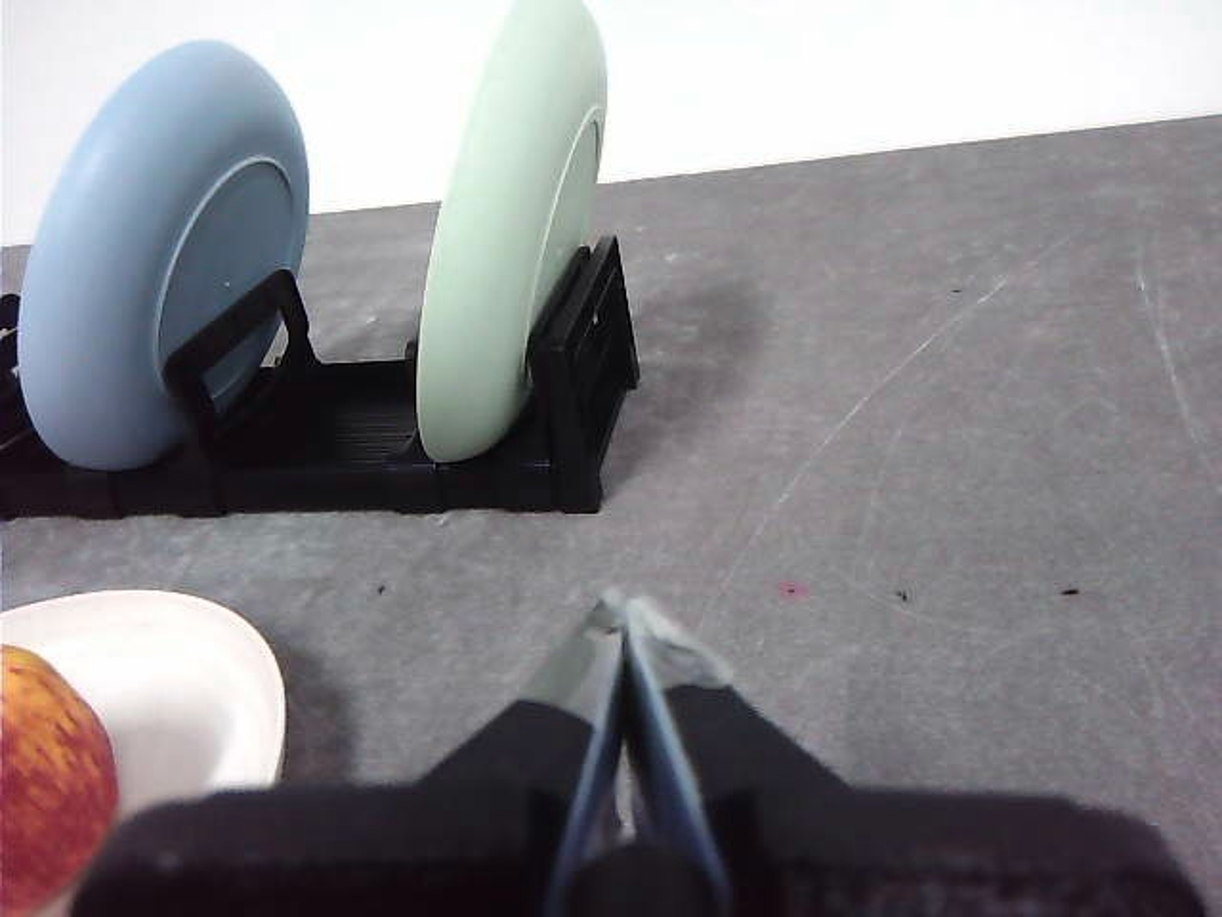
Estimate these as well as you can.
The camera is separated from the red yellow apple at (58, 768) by 23 centimetres.
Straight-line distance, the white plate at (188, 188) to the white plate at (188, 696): 19 centimetres.
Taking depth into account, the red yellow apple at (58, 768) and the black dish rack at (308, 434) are 24 centimetres apart.
